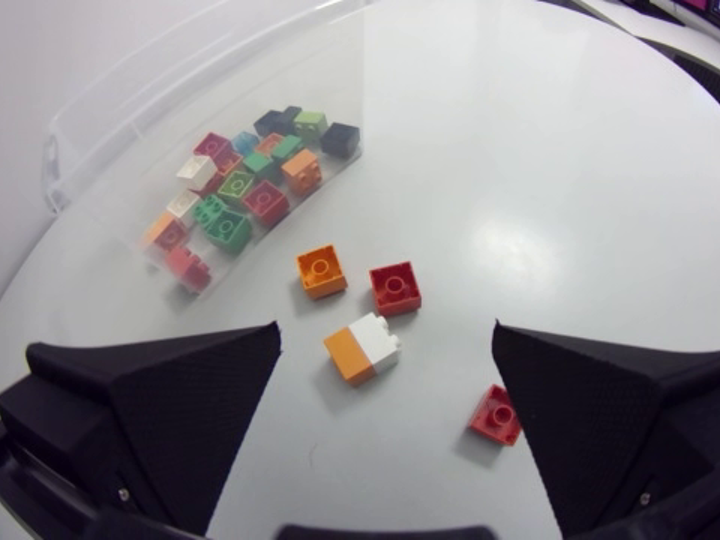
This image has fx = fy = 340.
The vector from the orange-and-white brick at (362, 350) to the spot at pixel (555, 285) has a length of 164 millimeters.
The vector from the red brick at (395, 285) to the spot at pixel (366, 495) has a length of 154 millimeters.
The vector from the spot at pixel (627, 326) to the orange brick at (320, 270) has a length of 260 millimeters.
The vector from the spot at pixel (423, 393) to the spot at pixel (476, 458) has a length of 60 millimeters.
The vector from the spot at pixel (435, 212) to the spot at pixel (122, 125) has a length of 254 millimeters.
From the viewpoint of this photo, the orange-and-white brick at (362, 350) is 214 millimeters away.
The distance from the camera to the red brick at (395, 285) is 251 millimeters.
